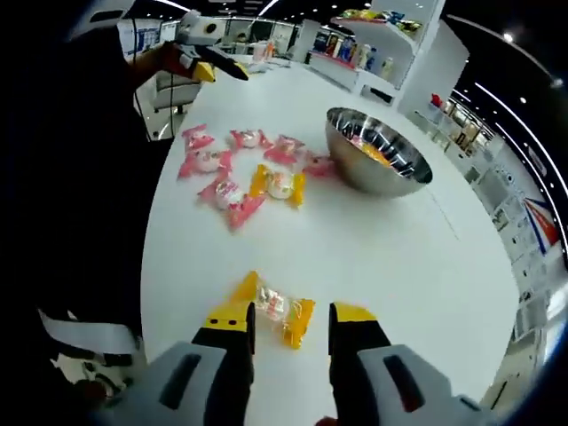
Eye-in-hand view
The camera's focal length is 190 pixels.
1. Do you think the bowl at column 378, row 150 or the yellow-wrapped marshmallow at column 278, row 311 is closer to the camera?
The yellow-wrapped marshmallow is the nearer one.
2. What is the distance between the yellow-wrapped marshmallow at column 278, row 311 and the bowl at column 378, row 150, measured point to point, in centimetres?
Around 32.1 centimetres.
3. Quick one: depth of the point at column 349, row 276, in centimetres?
Maybe 19.9 centimetres.
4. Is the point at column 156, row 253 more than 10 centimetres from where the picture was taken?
Yes.
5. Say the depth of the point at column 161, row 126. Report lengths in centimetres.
It's roughly 140.4 centimetres from the lens.
